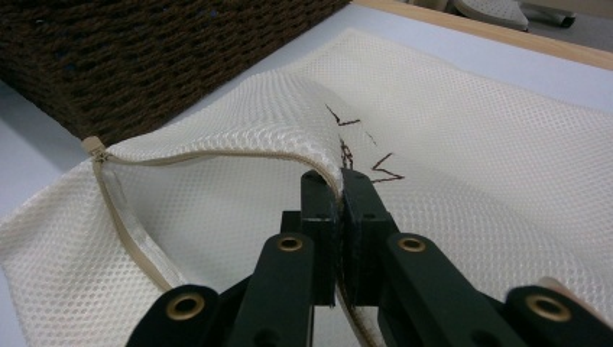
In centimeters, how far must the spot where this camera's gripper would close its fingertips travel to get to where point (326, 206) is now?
2.7

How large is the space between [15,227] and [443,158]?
27.1cm

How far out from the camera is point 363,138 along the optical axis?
0.803 ft

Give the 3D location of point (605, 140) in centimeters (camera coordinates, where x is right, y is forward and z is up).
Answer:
(22.1, 23.1, 2.4)

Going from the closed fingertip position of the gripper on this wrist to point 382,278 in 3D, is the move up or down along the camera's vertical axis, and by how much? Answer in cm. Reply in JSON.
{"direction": "down", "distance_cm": 1.9}

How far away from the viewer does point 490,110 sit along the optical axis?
10.28 inches

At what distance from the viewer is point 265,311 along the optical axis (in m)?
0.053

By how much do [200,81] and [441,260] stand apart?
0.872 feet

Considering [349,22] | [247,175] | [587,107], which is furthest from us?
[349,22]

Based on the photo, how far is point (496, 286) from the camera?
15.4 cm

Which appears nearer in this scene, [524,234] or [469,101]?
[524,234]

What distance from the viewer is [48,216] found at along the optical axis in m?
0.176

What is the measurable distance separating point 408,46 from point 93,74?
11.07 inches

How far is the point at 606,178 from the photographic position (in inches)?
8.32

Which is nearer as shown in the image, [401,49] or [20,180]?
[20,180]

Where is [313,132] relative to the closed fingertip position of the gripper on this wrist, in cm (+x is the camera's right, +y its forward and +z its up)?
(-0.6, 1.3, 2.3)

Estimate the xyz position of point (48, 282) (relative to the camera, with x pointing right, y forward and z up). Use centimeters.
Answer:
(-13.7, 16.6, -5.8)

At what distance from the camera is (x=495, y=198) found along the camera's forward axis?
205mm

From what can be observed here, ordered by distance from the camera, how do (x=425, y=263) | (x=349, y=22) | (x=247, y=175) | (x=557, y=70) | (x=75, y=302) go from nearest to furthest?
(x=425, y=263) < (x=75, y=302) < (x=247, y=175) < (x=557, y=70) < (x=349, y=22)

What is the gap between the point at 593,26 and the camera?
4.957ft

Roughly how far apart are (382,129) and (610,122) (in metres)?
0.174

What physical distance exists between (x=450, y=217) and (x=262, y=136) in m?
0.128

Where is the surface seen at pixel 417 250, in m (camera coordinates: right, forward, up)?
(0.024, 0.068, -0.017)

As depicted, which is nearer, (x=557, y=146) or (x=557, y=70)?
(x=557, y=146)

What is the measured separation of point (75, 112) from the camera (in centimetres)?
21.4

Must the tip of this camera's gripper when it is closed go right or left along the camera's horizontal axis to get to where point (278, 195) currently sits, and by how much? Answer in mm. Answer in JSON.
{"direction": "left", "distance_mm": 27}

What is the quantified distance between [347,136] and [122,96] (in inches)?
6.71
